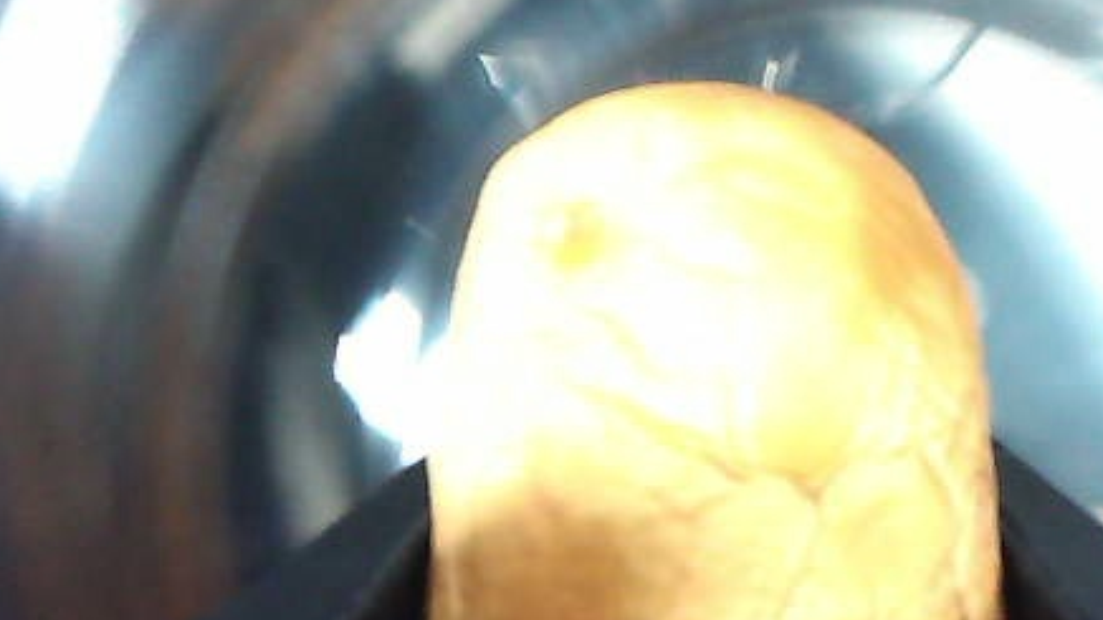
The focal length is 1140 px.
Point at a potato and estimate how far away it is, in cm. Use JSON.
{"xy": [709, 436], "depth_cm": 8.2}
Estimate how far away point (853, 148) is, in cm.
9.9
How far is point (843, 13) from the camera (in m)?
0.19
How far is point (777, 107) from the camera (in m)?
0.10
